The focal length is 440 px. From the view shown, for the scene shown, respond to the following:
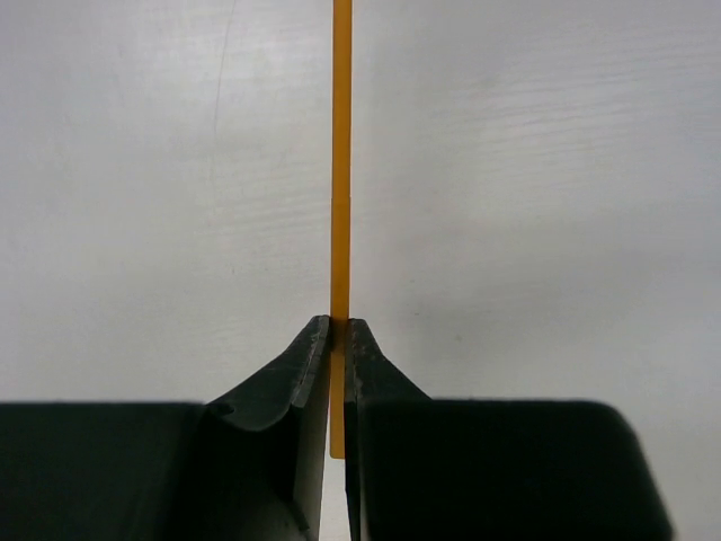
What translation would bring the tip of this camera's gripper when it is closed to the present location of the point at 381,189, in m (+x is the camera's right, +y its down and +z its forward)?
(0.017, -0.055, 0.043)

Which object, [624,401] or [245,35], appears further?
[624,401]

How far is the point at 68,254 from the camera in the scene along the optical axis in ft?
0.687

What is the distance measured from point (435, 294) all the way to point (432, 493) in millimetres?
178

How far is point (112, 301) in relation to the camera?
215 mm

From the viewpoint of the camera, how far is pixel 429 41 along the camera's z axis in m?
0.174

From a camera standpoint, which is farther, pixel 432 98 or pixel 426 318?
pixel 426 318

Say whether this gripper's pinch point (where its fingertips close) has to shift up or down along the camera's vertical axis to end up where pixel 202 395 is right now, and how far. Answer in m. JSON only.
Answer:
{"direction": "down", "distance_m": 0.044}

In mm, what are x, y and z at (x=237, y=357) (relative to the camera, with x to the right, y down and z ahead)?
(-60, 40, 221)

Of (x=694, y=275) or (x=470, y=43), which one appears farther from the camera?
(x=694, y=275)

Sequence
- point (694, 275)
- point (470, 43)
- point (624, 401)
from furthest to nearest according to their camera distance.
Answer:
point (624, 401) > point (694, 275) > point (470, 43)

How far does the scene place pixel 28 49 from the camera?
183mm

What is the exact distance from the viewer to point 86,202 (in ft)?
0.660

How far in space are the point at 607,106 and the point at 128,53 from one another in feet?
0.652

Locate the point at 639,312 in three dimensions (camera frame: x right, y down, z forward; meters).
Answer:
(0.131, 0.016, 0.202)

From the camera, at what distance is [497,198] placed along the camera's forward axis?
19.1 cm

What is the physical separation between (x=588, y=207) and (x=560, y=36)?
0.070m

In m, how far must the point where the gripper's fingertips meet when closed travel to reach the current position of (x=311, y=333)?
0.023

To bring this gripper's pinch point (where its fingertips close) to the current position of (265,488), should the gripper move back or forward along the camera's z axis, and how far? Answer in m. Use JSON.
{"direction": "back", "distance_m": 0.092}

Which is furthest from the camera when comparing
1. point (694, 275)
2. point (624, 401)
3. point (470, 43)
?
point (624, 401)

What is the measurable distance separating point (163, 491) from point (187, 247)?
0.606ft

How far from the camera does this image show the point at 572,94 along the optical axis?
0.177m

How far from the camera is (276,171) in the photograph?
0.193 meters

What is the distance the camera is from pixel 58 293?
216 millimetres

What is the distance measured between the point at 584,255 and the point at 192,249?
0.587 ft

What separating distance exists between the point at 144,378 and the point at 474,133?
20.0 cm

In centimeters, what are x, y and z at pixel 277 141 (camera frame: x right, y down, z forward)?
(-3.4, -5.8, 18.9)
